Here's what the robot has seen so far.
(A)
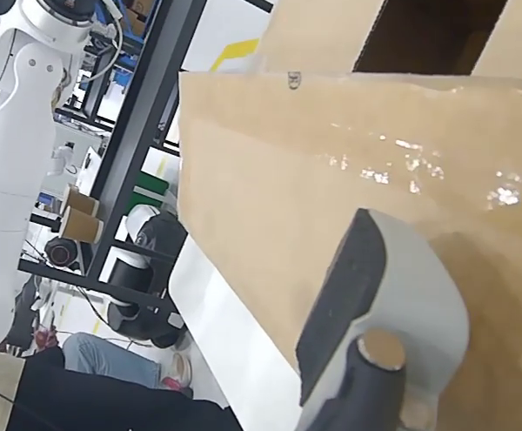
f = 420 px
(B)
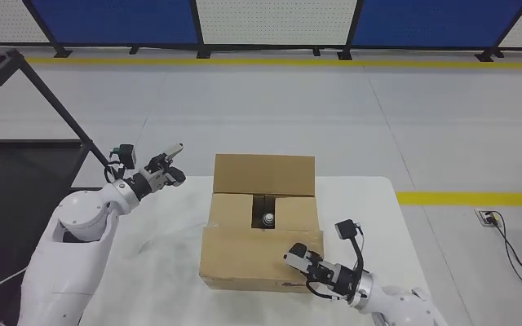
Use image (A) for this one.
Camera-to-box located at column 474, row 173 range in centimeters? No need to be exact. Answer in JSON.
{"answer_cm": 11}
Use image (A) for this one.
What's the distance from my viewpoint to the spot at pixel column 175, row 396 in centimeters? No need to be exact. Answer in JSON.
{"answer_cm": 114}
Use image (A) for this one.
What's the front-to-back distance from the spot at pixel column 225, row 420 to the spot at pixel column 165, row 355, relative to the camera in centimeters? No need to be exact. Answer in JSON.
{"answer_cm": 53}
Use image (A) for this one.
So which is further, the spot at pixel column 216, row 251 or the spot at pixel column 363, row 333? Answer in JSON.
{"answer": "spot at pixel column 216, row 251"}
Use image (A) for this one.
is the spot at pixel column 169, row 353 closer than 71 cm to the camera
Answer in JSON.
{"answer": false}
